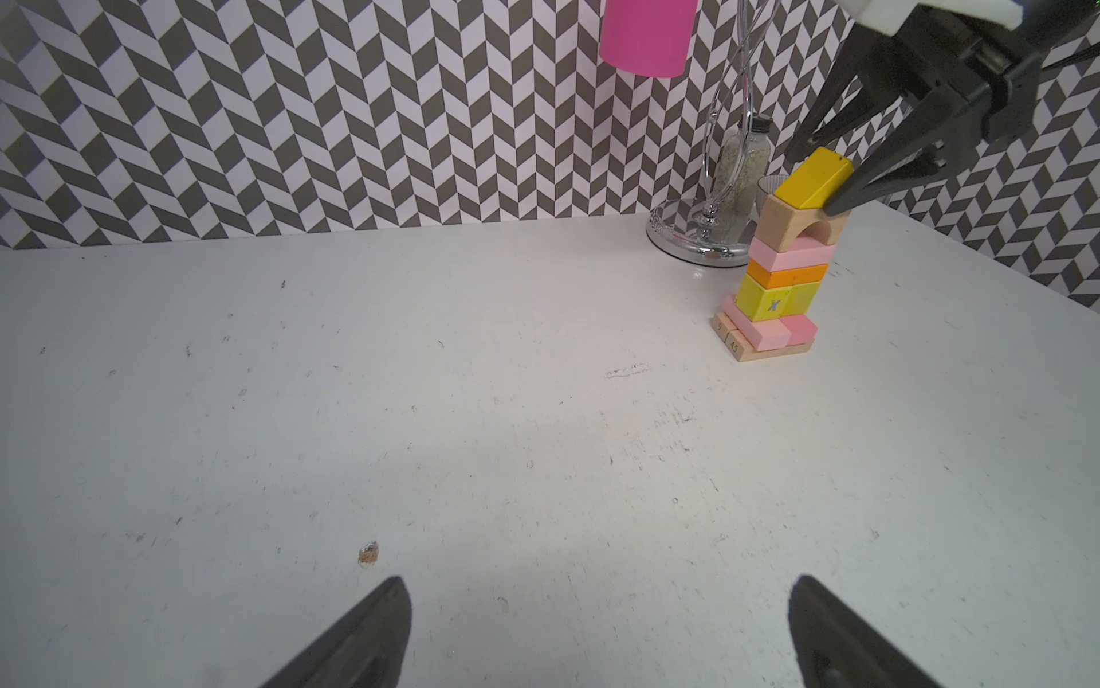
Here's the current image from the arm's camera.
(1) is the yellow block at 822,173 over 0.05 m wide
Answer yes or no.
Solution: No.
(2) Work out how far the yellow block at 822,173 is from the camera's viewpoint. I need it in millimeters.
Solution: About 275 mm.
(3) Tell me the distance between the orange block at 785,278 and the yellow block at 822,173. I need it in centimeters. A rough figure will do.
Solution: About 7 cm.
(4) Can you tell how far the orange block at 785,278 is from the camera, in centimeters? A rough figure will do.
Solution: About 31 cm.
